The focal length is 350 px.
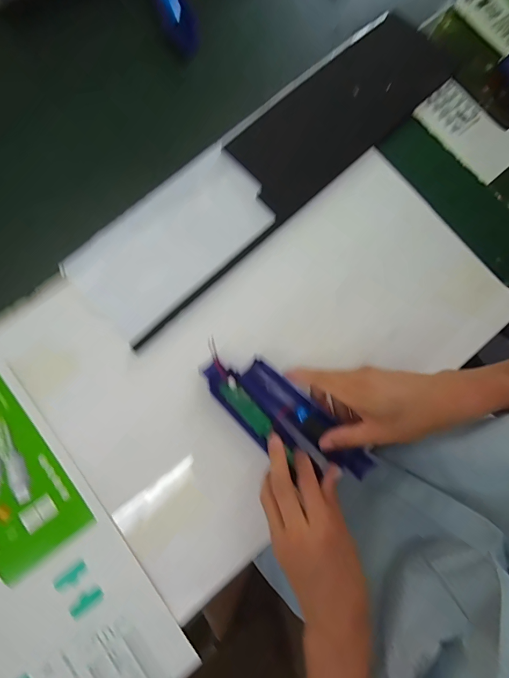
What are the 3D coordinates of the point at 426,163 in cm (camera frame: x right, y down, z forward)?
(24.0, -24.5, 49.0)

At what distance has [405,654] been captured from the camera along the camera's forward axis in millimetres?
278

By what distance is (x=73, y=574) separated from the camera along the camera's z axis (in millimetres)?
350

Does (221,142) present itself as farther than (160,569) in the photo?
Yes

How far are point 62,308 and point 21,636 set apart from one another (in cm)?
32.8

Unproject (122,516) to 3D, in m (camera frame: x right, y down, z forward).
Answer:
(-0.137, 0.186, 0.367)

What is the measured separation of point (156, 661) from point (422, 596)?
10.11 inches

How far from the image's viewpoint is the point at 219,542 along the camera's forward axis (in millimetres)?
363

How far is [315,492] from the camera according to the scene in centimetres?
32.1

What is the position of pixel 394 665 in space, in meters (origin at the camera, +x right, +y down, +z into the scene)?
(0.111, 0.260, 0.280)

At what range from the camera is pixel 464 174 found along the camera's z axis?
0.491 meters

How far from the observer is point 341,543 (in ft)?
0.979

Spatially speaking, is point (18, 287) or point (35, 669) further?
point (18, 287)

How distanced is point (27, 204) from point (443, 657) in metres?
0.643

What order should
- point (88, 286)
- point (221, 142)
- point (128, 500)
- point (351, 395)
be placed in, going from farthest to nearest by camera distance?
point (221, 142), point (88, 286), point (128, 500), point (351, 395)

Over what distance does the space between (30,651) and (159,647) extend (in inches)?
4.82

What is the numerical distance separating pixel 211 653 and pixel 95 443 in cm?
50.2

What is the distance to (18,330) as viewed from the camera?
400 mm

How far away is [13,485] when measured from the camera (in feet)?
1.214

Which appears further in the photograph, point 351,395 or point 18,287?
point 18,287

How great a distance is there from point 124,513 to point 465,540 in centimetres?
32.2

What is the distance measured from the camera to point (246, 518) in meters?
0.370

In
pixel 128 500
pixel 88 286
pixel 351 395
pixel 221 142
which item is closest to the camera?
pixel 351 395
